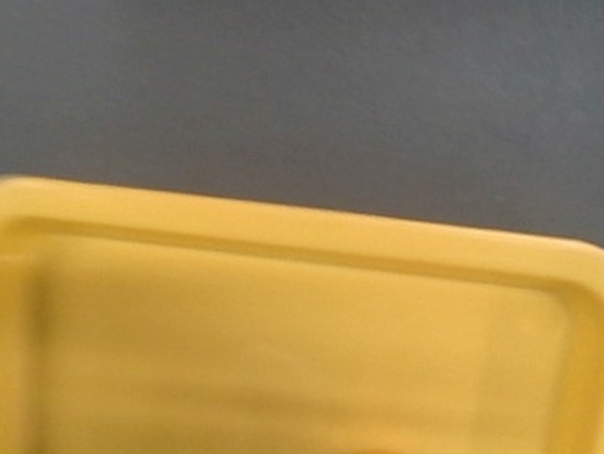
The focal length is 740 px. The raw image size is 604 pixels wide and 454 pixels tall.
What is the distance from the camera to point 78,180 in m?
0.294

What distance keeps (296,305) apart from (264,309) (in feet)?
0.043

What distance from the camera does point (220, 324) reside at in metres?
0.293

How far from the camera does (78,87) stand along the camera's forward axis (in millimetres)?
291

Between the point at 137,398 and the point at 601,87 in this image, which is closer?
the point at 601,87

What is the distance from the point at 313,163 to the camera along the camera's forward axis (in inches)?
11.28

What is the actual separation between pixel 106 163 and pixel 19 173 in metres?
0.037

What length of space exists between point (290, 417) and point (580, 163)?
14.9 centimetres

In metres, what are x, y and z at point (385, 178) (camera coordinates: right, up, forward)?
(0.032, 0.018, 0.285)

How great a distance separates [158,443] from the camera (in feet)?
0.986

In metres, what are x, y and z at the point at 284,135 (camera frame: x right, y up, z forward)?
(-0.007, 0.034, 0.286)

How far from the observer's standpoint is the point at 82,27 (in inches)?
11.35

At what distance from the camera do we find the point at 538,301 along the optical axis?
0.282 meters

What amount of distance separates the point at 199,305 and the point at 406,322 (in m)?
0.083

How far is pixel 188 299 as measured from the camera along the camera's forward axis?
29.3 centimetres

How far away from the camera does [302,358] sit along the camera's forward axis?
0.292 metres

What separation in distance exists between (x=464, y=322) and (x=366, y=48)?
11.1 centimetres

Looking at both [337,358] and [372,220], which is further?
[337,358]

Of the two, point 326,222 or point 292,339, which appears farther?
point 292,339

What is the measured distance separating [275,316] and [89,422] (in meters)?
0.093

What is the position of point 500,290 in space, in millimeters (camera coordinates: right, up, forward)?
(76, -25, 283)
